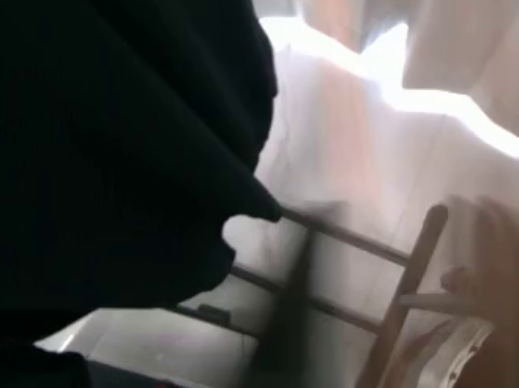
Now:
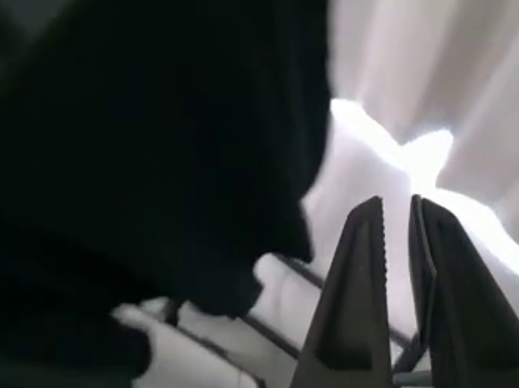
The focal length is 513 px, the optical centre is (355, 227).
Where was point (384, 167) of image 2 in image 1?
[347, 79]
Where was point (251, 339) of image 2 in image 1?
[247, 292]
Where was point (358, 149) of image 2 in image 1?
[316, 65]
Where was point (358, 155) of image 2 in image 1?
[317, 72]
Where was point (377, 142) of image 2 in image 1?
[333, 54]
